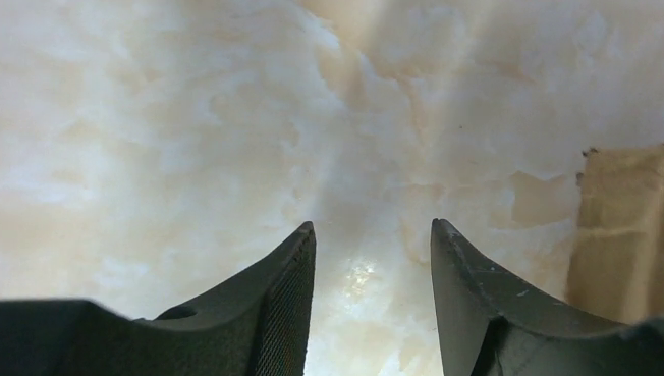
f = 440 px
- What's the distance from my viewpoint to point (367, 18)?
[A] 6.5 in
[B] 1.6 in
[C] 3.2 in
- A
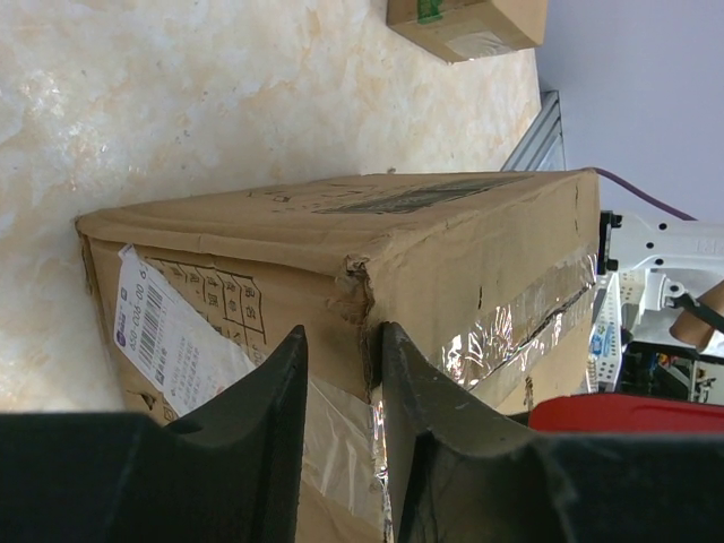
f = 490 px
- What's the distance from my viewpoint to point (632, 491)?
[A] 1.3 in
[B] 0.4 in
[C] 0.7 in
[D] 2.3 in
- A
